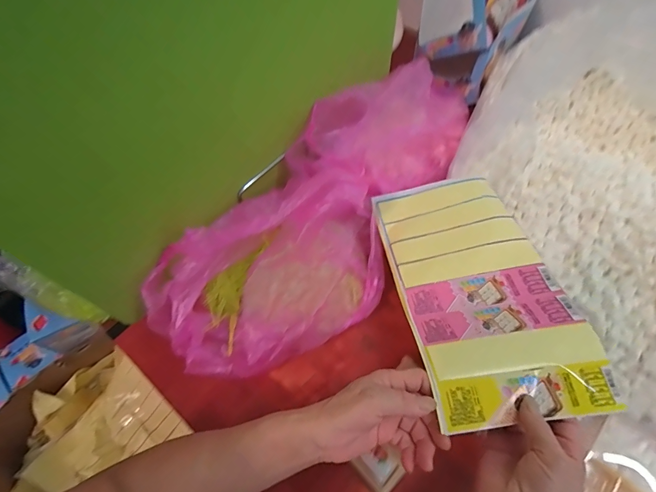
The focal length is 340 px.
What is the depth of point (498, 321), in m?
0.402
